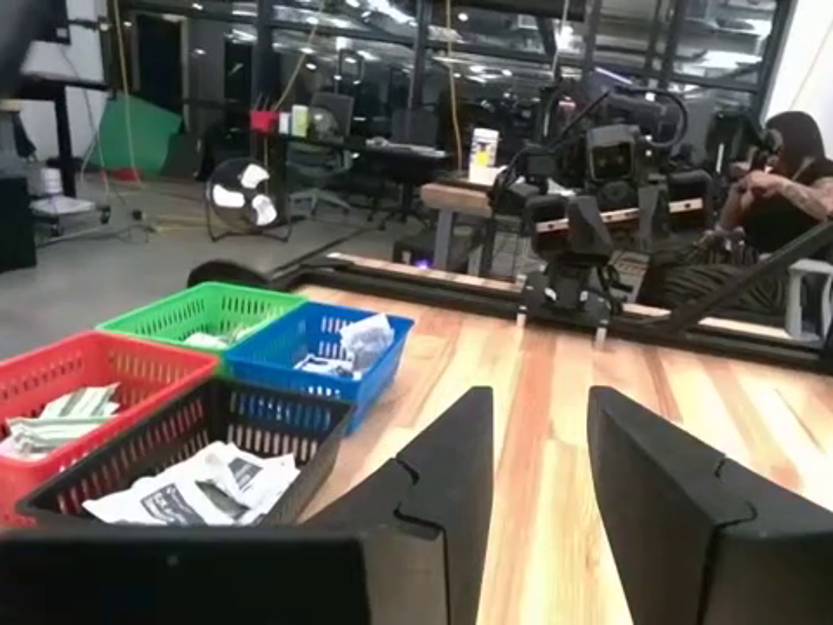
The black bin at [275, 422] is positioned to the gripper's left.
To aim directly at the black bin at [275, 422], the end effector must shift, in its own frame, down.
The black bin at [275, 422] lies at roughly 0.39 m from the camera.
